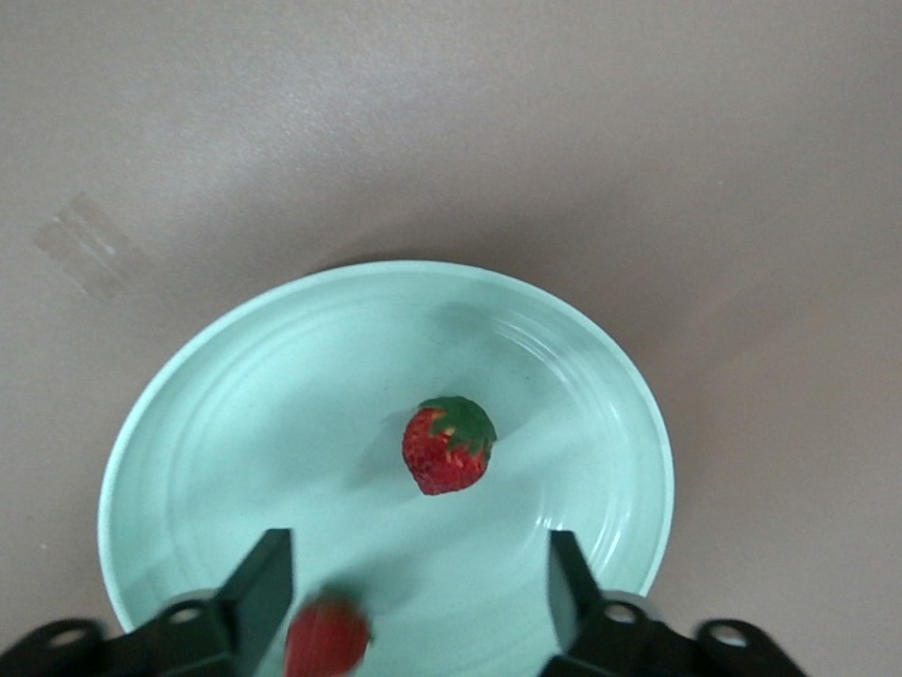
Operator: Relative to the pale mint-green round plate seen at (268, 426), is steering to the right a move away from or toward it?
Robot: away from
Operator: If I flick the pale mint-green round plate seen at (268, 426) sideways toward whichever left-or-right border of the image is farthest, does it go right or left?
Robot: right
